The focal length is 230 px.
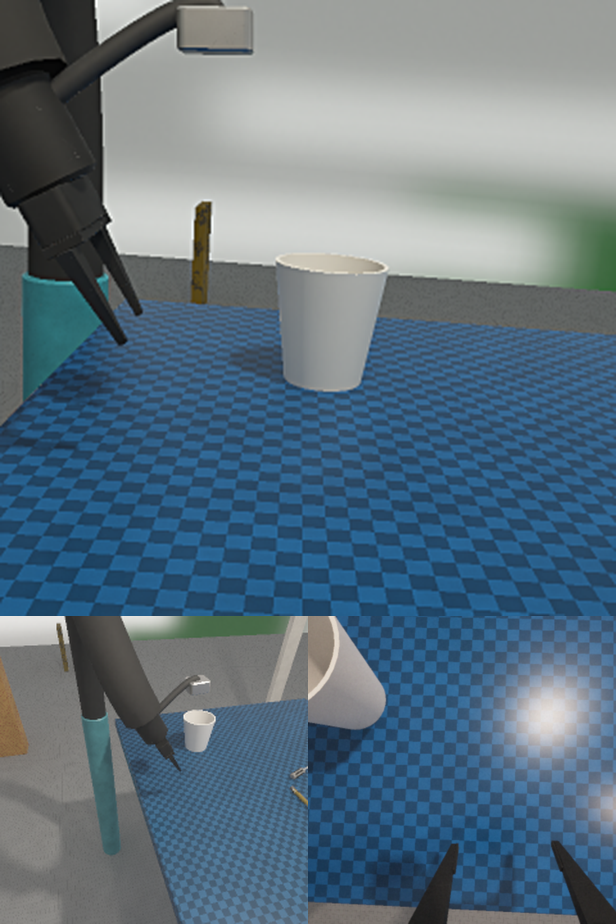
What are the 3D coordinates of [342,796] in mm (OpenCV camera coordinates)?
(-121, 27, 244)

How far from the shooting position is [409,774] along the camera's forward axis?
23.8 cm

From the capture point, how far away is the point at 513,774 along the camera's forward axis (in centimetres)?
22.6

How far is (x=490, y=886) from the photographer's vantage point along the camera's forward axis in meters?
0.222

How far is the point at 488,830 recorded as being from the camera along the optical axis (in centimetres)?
22.5

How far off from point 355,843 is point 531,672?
9.94 inches

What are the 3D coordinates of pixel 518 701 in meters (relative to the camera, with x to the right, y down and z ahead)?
(0.059, -0.071, 0.230)

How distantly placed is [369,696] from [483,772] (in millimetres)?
125

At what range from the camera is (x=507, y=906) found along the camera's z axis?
219mm

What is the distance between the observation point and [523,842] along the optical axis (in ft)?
0.723

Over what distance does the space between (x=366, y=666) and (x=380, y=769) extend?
0.319 ft

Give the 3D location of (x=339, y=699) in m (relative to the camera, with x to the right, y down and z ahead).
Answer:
(-0.087, -0.051, 0.172)

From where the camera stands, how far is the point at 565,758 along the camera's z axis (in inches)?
8.70

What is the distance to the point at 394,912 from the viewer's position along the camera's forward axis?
3.144 ft

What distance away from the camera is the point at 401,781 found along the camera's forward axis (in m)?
0.238
